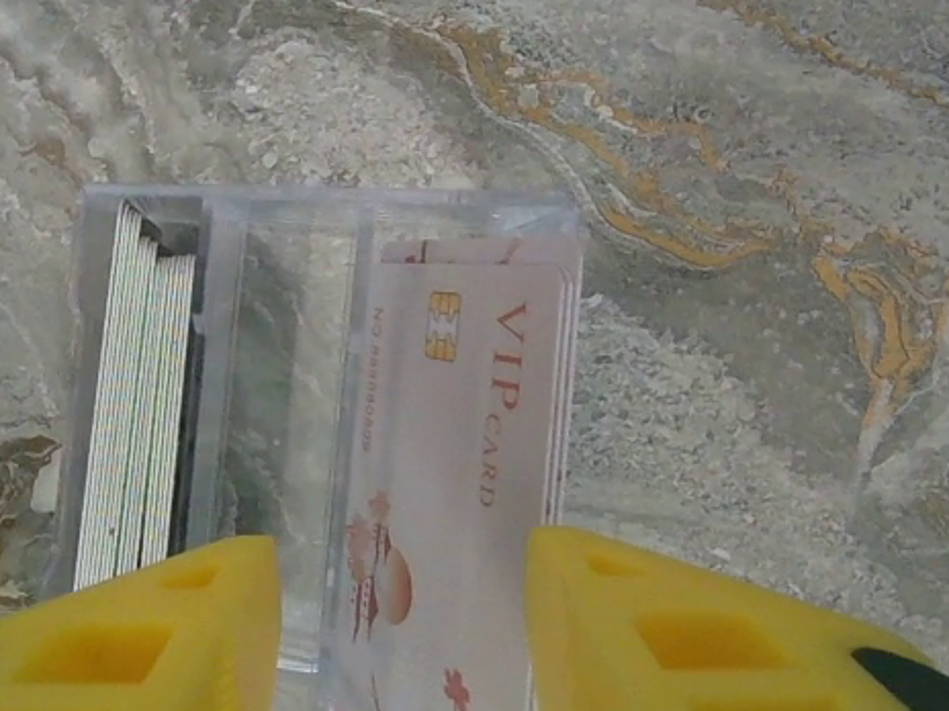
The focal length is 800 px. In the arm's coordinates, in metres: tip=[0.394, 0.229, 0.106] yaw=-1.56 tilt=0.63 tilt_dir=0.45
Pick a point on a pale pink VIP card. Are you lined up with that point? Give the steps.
Pale pink VIP card: pixel (463, 450)
Where the gripper would land if lowered straight down: (448, 529)
Error right in the image ~ 0.002 m
Error up in the image ~ 0.012 m
Image right, in the arm's axes = (cos(yaw), sin(yaw)) = (cos(-1.56), sin(-1.56)) = (0.011, -1.000)
Image up, in the arm's axes = (-sin(yaw), cos(yaw)) = (1.000, 0.011)
Move = error right * image right + error up * image up = 0.002 * (0.011, -1.000) + 0.012 * (1.000, 0.011) = (0.012, -0.002) m
Target = tip + move = (0.394, 0.229) + (0.012, -0.002) = (0.406, 0.227) m
Length of the move = sqrt(0.012**2 + (-0.002)**2) = 0.012 m
Lined up (within 0.02 m)? 0.012 < 0.02, so yes
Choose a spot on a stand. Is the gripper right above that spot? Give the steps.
Stand: pixel (289, 389)
Where the gripper would land if lowered straight down: (448, 529)
Error right in the image ~ -0.055 m
Error up in the image ~ 0.019 m
Image right, in the arm's axes = (cos(yaw), sin(yaw)) = (cos(-1.56), sin(-1.56)) = (0.011, -1.000)
Image up, in the arm's axes = (-sin(yaw), cos(yaw)) = (1.000, 0.011)
Move = error right * image right + error up * image up = -0.055 * (0.011, -1.000) + 0.019 * (1.000, 0.011) = (0.018, 0.055) m
Target = tip + move = (0.394, 0.229) + (0.018, 0.055) = (0.412, 0.284) m
Length of the move = sqrt(0.018**2 + 0.055**2) = 0.058 m
Lined up (within 0.02 m)? 0.058 >= 0.02, so no
